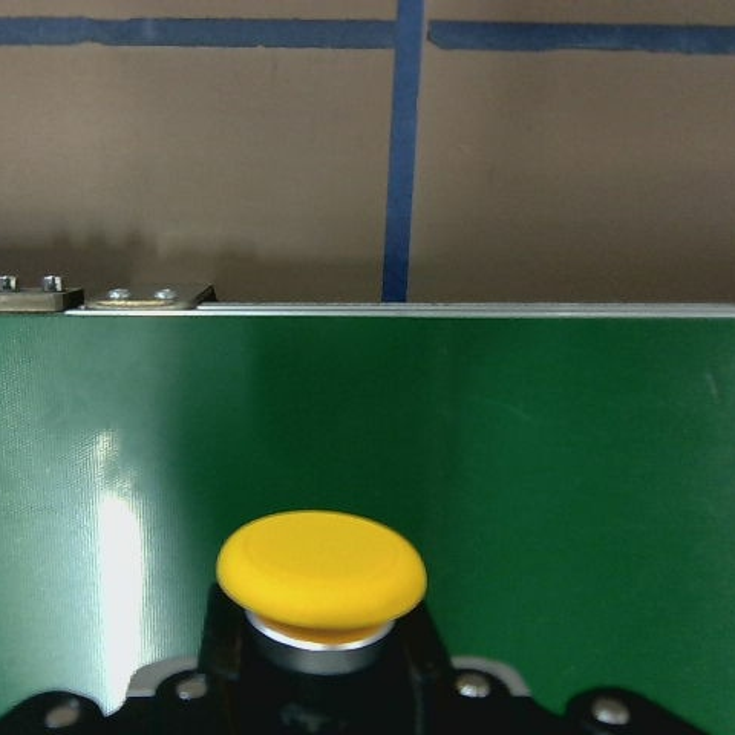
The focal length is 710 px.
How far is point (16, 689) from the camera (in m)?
0.249
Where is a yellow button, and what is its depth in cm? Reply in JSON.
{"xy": [311, 570], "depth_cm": 13.2}
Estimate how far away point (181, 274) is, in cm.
28.6
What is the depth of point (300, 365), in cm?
22.3
